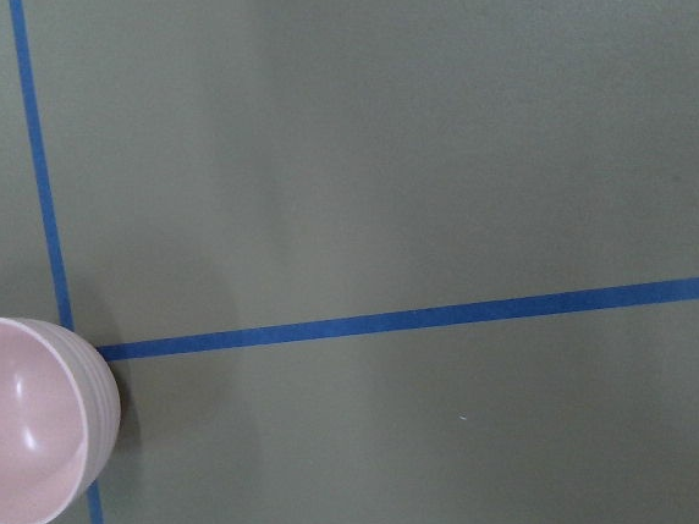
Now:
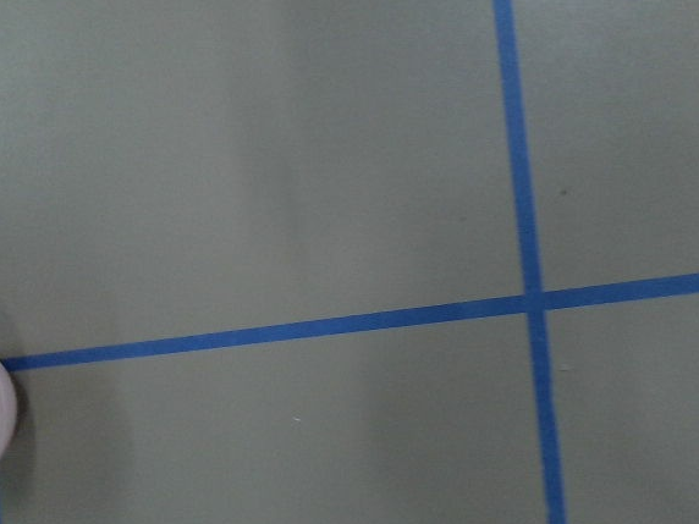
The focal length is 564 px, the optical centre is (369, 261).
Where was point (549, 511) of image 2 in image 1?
out of view
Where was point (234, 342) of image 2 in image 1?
[377, 323]
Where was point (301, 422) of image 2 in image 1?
[463, 414]
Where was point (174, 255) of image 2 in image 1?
[299, 223]
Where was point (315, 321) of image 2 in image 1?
[480, 297]
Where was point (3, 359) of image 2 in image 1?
[99, 348]
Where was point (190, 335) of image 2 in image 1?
[322, 315]
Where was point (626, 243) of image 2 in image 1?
out of view
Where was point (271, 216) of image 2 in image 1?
[422, 173]
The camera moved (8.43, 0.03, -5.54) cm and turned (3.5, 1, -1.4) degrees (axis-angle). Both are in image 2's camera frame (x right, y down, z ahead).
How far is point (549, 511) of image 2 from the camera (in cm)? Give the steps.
In image 1: out of view, so can't triangulate
Depth by eye ≈ 30.8 cm
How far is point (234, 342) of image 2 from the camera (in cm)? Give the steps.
In image 1: (377, 323)
Lens distortion: small
With the camera's turn undone = (377, 323) rotated by (-3.5, -1, 1.4) degrees = (365, 358)
Parallax in x = 365 - 234 = 131 px
Pixels from centre = 365 - 369 = -4 px
Depth = (focal length * move right - pixels from centre * move ahead) / parallax = (564 * 8.43 - (-4) * (-5.54)) / 131 = (4754.52 - 22.16) / 131 = 4732.36 / 131 = 36.1 cm
